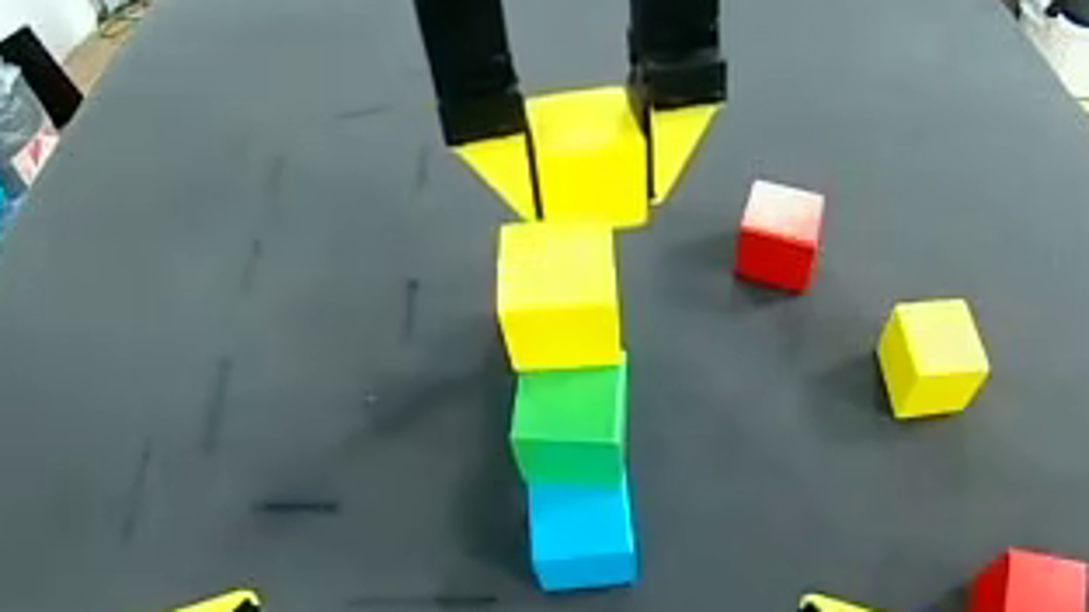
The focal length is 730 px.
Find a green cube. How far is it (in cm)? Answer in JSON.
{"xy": [572, 412], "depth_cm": 19.5}
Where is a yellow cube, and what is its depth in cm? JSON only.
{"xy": [934, 366], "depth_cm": 21.8}
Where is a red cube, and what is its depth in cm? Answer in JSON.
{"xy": [781, 234], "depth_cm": 26.0}
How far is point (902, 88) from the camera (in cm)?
34.9
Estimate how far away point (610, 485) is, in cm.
20.6
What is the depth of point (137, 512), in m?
0.263
